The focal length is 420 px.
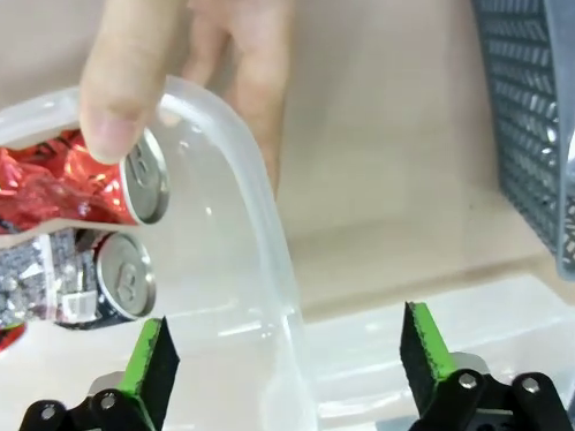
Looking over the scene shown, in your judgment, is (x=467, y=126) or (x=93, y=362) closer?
(x=467, y=126)

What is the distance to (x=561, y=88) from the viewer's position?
203mm

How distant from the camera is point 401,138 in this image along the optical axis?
339 millimetres

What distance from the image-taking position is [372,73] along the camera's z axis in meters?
0.315

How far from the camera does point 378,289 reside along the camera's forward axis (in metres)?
0.404

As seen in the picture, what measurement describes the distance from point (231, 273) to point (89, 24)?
25.7cm

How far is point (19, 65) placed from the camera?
30.3cm

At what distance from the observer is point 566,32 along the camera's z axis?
0.957ft

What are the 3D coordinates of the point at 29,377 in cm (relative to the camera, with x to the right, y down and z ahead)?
(-35.7, 22.4, 47.3)

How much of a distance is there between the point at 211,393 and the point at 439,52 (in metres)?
0.438

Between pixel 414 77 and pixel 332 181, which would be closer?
pixel 414 77

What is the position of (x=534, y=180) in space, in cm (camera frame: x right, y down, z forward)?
(18.4, -2.7, 27.4)

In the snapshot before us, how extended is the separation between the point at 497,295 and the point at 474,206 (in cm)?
9.7

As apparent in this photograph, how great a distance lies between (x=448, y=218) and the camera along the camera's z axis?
37.0 centimetres

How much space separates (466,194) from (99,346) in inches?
16.83

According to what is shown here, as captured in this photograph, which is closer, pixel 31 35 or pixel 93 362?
pixel 31 35

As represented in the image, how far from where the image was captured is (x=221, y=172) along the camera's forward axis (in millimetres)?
343
